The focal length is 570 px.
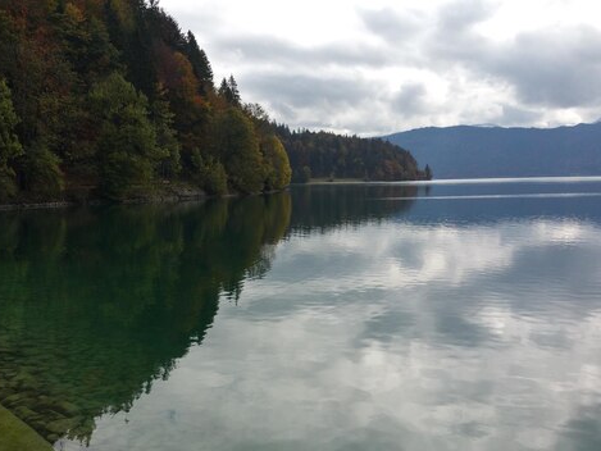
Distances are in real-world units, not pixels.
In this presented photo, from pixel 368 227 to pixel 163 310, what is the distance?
4768cm

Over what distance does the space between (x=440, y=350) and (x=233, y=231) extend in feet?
145

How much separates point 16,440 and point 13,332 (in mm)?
11019

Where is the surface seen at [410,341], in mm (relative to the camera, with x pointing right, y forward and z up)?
(4646, 24676, -4913)

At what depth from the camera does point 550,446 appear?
15295 millimetres

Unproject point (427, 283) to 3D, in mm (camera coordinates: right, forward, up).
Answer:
(8192, 37851, -3782)

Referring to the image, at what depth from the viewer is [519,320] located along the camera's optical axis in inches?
1118

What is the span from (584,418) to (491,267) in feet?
93.0

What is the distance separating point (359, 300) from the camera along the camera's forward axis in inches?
1276

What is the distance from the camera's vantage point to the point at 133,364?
67.2 ft

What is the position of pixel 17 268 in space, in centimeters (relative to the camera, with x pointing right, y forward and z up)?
(-1965, 3873, -298)

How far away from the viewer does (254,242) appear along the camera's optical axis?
56.4 metres

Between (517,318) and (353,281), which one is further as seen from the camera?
(353,281)

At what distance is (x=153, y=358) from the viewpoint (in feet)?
70.1

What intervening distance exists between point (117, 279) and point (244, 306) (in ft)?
35.2

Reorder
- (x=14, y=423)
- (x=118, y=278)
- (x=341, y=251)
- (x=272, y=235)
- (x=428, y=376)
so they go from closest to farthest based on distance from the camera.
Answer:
(x=14, y=423) → (x=428, y=376) → (x=118, y=278) → (x=341, y=251) → (x=272, y=235)

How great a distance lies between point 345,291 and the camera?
115 feet

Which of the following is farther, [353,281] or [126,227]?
[126,227]

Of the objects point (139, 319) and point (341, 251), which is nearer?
point (139, 319)

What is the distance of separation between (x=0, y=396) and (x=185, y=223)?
56715 mm

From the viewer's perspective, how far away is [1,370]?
1857cm

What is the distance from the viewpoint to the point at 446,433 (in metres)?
15.8

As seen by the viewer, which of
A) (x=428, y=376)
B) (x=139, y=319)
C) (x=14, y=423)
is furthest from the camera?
(x=139, y=319)
